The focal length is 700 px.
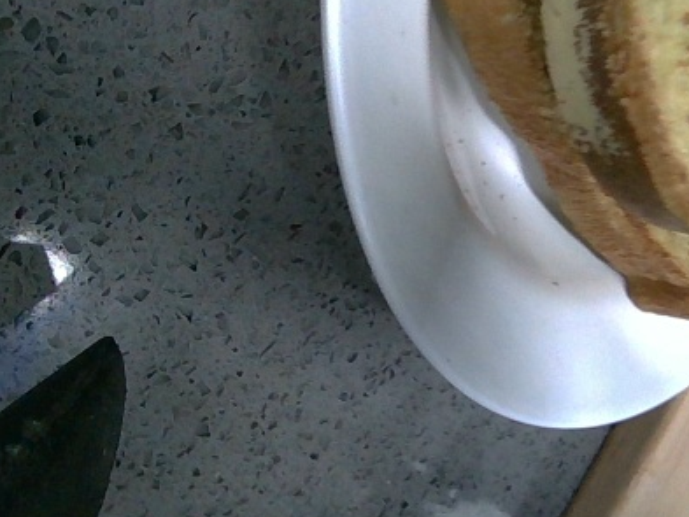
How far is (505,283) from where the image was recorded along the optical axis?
0.464 feet

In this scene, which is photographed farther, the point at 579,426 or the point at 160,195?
the point at 579,426

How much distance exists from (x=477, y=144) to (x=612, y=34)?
5.9 centimetres

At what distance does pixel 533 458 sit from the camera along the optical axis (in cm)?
20.7

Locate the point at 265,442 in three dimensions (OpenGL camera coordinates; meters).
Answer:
(-0.017, -0.039, -0.148)

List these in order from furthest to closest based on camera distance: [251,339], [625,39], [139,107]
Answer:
1. [251,339]
2. [139,107]
3. [625,39]

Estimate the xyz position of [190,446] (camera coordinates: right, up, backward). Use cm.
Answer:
(-3.0, -3.7, -13.8)

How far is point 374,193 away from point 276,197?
3.4cm

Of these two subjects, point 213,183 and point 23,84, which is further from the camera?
point 213,183

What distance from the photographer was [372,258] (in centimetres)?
10.8

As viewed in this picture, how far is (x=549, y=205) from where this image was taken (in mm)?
169

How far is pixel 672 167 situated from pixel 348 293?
7.2cm

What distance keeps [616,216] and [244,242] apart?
78 mm

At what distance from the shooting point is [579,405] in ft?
0.508

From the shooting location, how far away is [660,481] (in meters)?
0.230

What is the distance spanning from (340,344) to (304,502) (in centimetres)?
3.8

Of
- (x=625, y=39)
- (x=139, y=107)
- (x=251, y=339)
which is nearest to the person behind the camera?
(x=625, y=39)

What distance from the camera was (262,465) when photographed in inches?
5.88

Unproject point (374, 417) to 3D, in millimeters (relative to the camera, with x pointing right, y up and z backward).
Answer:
(7, -37, -164)

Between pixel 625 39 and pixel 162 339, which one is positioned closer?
pixel 625 39

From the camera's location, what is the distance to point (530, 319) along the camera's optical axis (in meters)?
0.146

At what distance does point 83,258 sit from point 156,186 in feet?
0.055

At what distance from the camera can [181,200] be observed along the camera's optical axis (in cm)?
12.1
